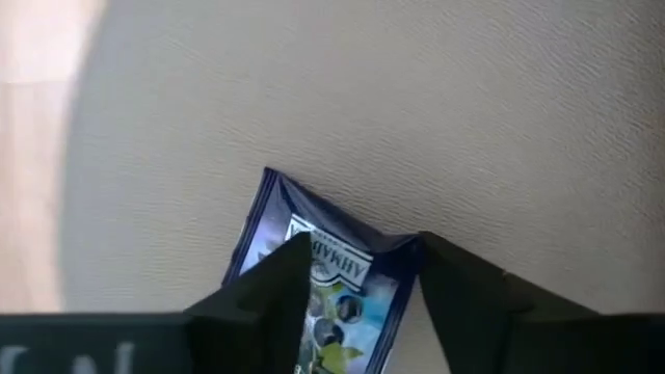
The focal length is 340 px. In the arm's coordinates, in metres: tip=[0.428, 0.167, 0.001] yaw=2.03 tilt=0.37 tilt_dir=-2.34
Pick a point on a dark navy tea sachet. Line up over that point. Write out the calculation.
Dark navy tea sachet: pixel (331, 272)
Spot straight below the gripper: (366, 248)
Error right in the picture ≈ -0.009 m
Error up in the picture ≈ -0.003 m
Picture right, in the arm's axes = (cos(yaw), sin(yaw)) = (cos(2.03), sin(2.03)) = (-0.443, 0.896)
Picture up, in the arm's axes = (-sin(yaw), cos(yaw)) = (-0.896, -0.443)
Move = error right × picture right + error up × picture up = -0.009 × (-0.443, 0.896) + (-0.003) × (-0.896, -0.443) = (0.007, -0.007) m
Target = tip + move = (0.428, 0.167) + (0.007, -0.007) = (0.435, 0.160) m
Distance to move = √(0.007² + (-0.007)²) = 0.010 m
Lined up before the move (within 0.02 m)? 0.010 < 0.02, so yes
